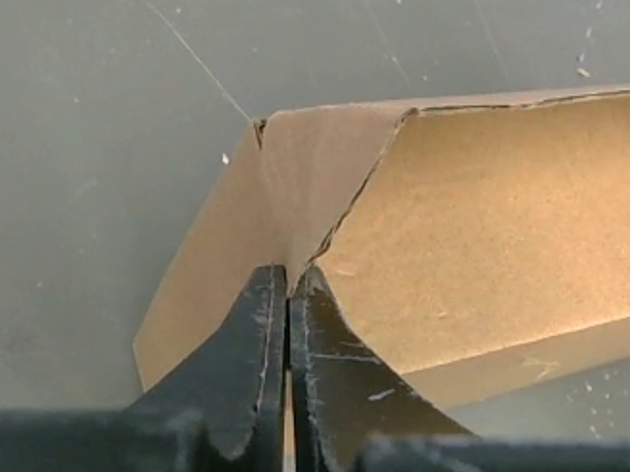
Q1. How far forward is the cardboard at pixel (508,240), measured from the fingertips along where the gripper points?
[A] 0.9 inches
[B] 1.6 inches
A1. A

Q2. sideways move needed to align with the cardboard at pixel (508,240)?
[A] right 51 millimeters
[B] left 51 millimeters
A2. A

